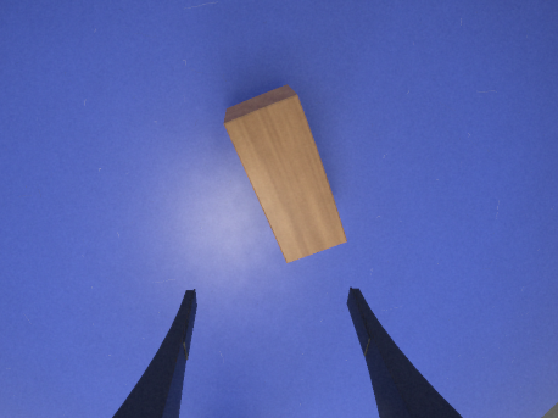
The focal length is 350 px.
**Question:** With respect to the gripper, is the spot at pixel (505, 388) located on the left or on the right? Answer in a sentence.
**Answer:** Relative to the end effector, the spot at pixel (505, 388) falls on the right.

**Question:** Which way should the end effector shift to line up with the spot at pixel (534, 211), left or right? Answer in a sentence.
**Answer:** From the hand's current position, the spot at pixel (534, 211) is to the right.

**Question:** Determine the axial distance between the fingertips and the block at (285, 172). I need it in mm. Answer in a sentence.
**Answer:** Looking down the gripper's axis, the fingertips are behind the block at (285, 172) by 39 millimetres.

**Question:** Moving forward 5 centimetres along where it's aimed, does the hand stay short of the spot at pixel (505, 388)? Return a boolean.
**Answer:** True

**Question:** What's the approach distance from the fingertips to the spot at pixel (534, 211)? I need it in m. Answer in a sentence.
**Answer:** The along-axis distance from the fingertips to the spot at pixel (534, 211) works out to 0.080 metres.

